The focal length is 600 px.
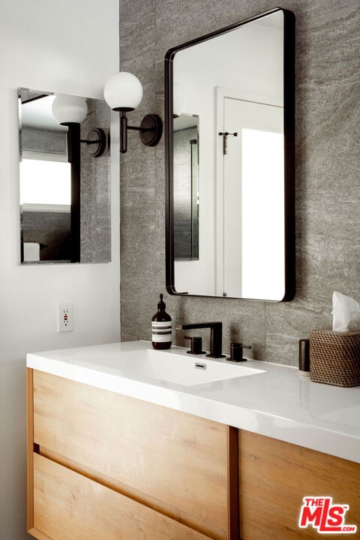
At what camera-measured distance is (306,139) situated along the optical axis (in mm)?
1731

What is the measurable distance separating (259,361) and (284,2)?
1094 millimetres

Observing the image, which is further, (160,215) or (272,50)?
(160,215)

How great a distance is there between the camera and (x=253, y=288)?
187 centimetres

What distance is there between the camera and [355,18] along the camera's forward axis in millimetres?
1591

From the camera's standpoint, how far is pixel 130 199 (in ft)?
7.93

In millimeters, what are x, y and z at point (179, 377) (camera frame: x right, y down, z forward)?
(-1, 360, 2002)

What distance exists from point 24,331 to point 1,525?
68cm

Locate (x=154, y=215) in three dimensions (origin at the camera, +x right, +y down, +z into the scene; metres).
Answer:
(-0.10, -0.21, 2.30)

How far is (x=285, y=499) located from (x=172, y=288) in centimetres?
109

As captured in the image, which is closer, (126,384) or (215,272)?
(126,384)

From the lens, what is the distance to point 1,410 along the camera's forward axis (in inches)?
82.9

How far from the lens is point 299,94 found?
1.75 metres

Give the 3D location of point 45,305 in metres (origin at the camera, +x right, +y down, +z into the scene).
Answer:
(-0.50, 0.13, 2.24)

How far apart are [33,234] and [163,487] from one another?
1086 mm

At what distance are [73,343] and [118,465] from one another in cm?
75

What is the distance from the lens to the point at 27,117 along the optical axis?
2.16 meters

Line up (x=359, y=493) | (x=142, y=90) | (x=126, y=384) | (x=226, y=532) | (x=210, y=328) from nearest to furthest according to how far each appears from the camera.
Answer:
(x=359, y=493) < (x=226, y=532) < (x=126, y=384) < (x=210, y=328) < (x=142, y=90)

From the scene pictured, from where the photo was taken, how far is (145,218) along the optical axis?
7.68 feet

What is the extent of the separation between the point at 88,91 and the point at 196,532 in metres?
1.66

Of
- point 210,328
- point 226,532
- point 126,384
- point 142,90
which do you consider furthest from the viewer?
point 142,90

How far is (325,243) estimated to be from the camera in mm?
1685

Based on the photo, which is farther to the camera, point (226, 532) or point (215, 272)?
point (215, 272)
